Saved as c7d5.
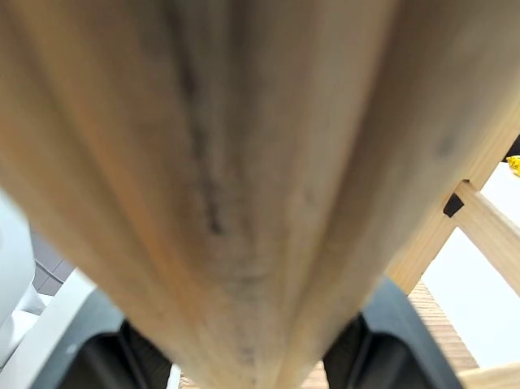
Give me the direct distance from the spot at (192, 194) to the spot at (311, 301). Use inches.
Measured in 3D, the distance from the spot at (192, 194) to the spot at (311, 301) is 1.6 in.

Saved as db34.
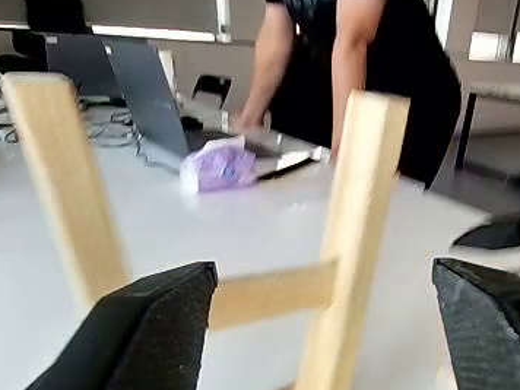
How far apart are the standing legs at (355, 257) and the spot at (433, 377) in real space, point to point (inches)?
In the real scene, the standing legs at (355, 257) and the spot at (433, 377) are separated by 7.5 in, point to point.

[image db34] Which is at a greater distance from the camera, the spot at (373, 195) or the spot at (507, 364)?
Looking at the spot at (373, 195) and the spot at (507, 364), the one further back is the spot at (373, 195).

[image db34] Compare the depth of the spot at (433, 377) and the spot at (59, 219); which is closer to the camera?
Between the spot at (433, 377) and the spot at (59, 219), the lens is nearest to the spot at (59, 219).

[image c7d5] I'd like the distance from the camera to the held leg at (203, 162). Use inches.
The depth of the held leg at (203, 162) is 1.8 in.

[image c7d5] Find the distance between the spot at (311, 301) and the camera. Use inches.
The spot at (311, 301) is at a depth of 2.4 in.

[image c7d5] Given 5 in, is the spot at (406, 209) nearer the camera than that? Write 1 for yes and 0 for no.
1

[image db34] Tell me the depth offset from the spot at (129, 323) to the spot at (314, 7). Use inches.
From the viewpoint, the spot at (314, 7) is farther than the spot at (129, 323) by approximately 40.3 in.

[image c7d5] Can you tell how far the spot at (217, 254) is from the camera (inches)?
The camera sees the spot at (217, 254) at a depth of 2.1 in.

